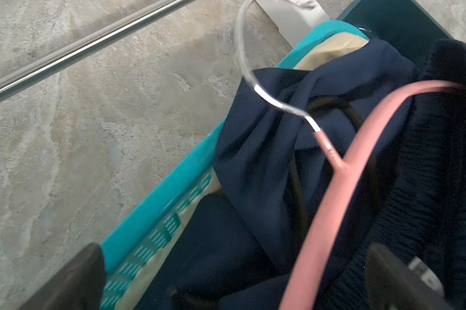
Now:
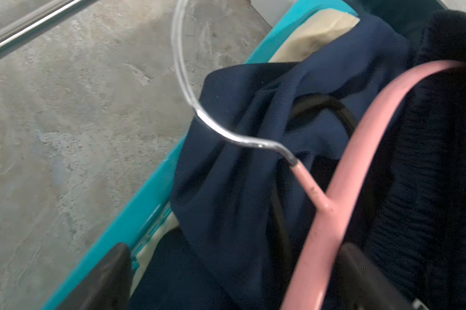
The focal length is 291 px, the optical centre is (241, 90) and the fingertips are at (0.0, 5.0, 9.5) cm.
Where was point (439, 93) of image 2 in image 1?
[438, 108]
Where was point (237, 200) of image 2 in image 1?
[264, 163]
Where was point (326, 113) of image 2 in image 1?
[336, 111]
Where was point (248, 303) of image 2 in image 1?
[269, 243]
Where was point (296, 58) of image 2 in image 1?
[314, 67]
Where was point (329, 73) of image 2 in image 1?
[340, 79]
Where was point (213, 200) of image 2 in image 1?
[247, 160]
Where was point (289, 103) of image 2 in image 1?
[306, 99]
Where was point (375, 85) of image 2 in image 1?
[381, 94]
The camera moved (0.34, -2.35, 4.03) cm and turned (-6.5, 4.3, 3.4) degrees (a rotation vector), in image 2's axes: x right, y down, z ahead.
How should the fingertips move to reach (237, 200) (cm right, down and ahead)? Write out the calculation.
In image 1: (264, 163)
Lens distortion: small
With the camera's turn undone = (264, 163) rotated by (6.5, -4.3, -3.4) degrees = (245, 128)
Shift in y = 128 - 200 = -72 px
Pixels from centre = 128 - 90 = 38 px
Depth = (focal length * move down - pixels from centre * move ahead) / shift = (291 * (-2.35) - 38 * 4.03) / (-72) = (-683.85 - 153.14) / (-72) = -836.99 / (-72) = 11.6 cm
Right of the camera: about -0.2 cm
Down from the camera: about 4.1 cm
From the fingertips = (right, down, depth) - fingertips = (-0.2, 4.1, 11.6) - (0.0, 5.0, 9.5) = (-0.2, -0.9, 2.1) cm
Would the fingertips close on that exact spot? no
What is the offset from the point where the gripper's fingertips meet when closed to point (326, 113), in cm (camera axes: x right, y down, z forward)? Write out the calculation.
In image 1: (336, 111)
Lens distortion: small
With the camera's turn undone = (336, 111) rotated by (6.5, -4.3, -3.4) degrees = (312, 73)
Shift in y = 73 - 113 = -40 px
Pixels from centre = 73 - 90 = -17 px
Depth = (focal length * move down - pixels from centre * move ahead) / shift = (291 * (-2.35) - (-17) * 4.03) / (-40) = (-683.85 - (-68.51)) / (-40) = -615.34 / (-40) = 15.4 cm
Right of the camera = (x - centre x) * depth / focal length = (326 - 241) * 15.4 / 291 = 4.5 cm
Down from the camera = (y - centre y) * depth / focal length = (113 - 90) * 15.4 / 291 = 1.2 cm
From the fingertips = (right, down, depth) - fingertips = (4.5, 1.2, 15.4) - (0.0, 5.0, 9.5) = (4.5, -3.8, 5.9) cm
Would the fingertips close on that exact spot? no
